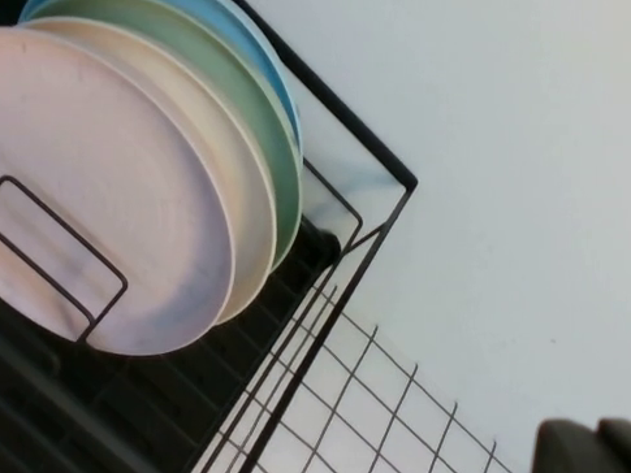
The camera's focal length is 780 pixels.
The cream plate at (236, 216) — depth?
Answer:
The camera's distance to the cream plate at (236, 216) comes out to 37.5 cm.
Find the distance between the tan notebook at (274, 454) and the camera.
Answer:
No tan notebook in view, so I can't say.
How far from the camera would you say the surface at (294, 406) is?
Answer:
The distance from the camera to the surface at (294, 406) is 59.7 cm.
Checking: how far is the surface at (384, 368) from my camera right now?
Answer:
The surface at (384, 368) sits 67.5 cm from the camera.
